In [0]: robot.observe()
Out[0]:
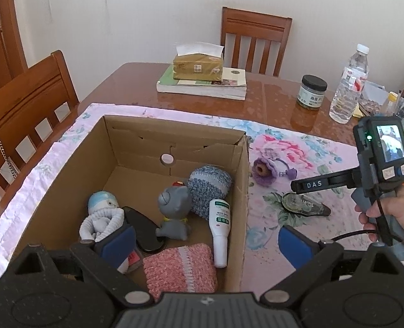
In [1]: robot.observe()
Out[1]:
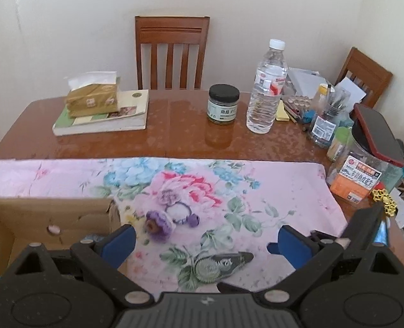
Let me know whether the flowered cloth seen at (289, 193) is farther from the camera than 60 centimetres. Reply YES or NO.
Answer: NO
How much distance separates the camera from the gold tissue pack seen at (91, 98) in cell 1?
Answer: About 49.3 centimetres
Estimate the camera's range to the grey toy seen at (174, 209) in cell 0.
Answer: About 27.8 centimetres
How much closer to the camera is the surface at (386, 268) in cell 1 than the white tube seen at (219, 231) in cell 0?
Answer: 23.1 centimetres
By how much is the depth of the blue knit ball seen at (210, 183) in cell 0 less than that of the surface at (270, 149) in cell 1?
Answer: 17.9 centimetres
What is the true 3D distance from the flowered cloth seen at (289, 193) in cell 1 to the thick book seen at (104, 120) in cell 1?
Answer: About 42.1 centimetres
